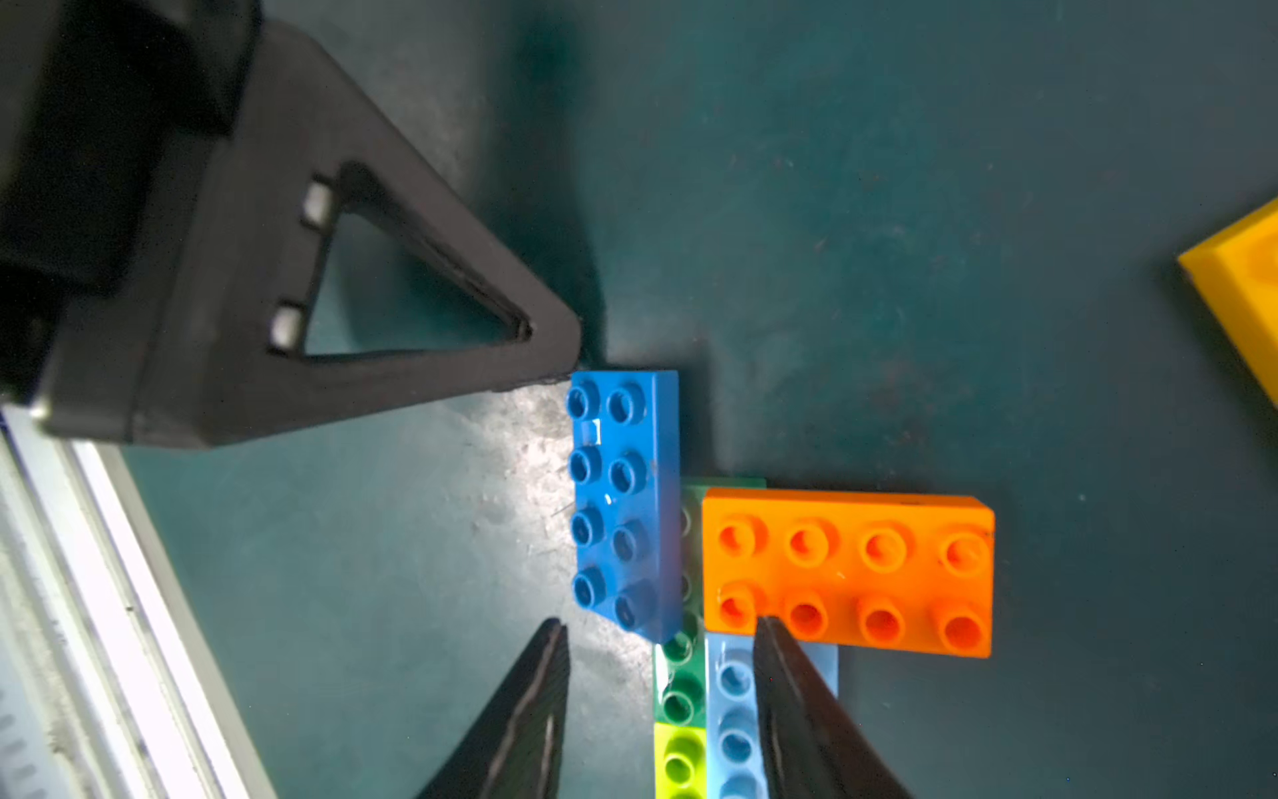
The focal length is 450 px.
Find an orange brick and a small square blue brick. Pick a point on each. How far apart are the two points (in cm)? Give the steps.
Orange brick: at (872, 570), depth ≈ 10.2 cm
Small square blue brick: at (623, 406), depth ≈ 12.0 cm
Gap across the image ≈ 6.7 cm
Depth gap = 12.0 - 10.2 = 1.8 cm
Distance = √(gap across the image² + depth gap²) = √(6.7² + 1.8²) = 6.9 cm
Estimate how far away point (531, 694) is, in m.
0.078
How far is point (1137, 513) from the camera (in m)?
0.112
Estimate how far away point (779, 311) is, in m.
0.128
